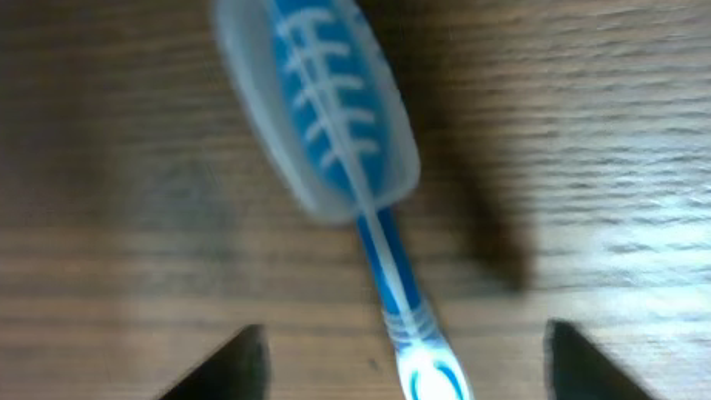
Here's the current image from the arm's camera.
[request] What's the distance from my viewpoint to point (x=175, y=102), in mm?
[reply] 98 mm.
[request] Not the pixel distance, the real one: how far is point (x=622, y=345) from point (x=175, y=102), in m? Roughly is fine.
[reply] 0.11 m.
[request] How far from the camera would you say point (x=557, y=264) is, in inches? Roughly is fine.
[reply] 4 in.
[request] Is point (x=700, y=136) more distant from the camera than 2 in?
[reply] Yes.
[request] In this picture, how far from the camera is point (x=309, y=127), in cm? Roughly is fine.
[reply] 7 cm.
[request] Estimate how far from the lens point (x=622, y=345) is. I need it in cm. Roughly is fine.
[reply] 11 cm.
